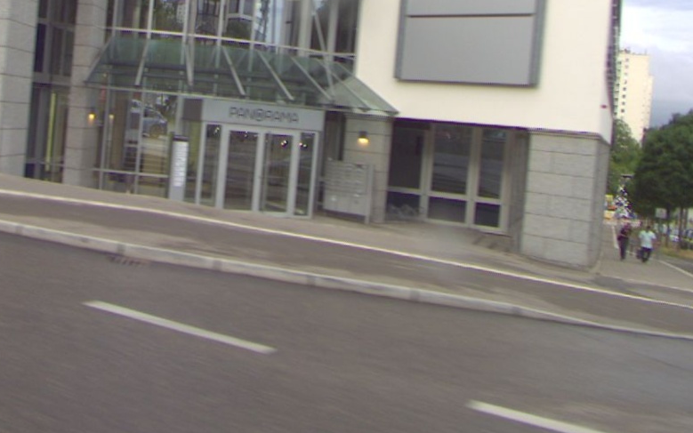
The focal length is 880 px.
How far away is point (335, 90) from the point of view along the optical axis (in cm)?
2437

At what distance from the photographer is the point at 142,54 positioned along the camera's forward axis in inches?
815

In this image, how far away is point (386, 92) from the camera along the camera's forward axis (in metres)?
23.4

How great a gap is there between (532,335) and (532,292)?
131 inches

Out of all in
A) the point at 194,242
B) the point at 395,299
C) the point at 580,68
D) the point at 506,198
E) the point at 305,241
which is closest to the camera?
the point at 395,299

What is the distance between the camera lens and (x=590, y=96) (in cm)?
2068

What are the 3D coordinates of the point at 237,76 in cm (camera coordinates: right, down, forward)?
(-259, -324, 2097)

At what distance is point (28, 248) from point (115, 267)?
0.97 meters

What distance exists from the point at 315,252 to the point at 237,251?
59.7 inches

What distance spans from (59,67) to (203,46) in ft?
13.5

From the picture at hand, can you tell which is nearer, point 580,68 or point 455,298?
point 455,298

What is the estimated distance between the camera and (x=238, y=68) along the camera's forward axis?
21320 millimetres

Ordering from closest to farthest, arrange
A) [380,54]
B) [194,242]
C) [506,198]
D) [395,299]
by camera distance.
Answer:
[395,299]
[194,242]
[380,54]
[506,198]

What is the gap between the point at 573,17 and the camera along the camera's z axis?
2078cm

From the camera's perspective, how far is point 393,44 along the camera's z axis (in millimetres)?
23247

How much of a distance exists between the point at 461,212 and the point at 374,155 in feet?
10.6

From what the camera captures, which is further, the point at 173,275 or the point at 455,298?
the point at 455,298

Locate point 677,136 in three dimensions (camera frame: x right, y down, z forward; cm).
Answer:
(2282, -570, 6819)

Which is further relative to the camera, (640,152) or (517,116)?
(640,152)

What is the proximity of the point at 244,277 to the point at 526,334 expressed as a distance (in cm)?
287

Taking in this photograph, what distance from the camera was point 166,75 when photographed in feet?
65.9

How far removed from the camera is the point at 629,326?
11464 mm

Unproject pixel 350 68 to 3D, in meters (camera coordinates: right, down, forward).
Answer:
(0.08, -3.84, 24.01)
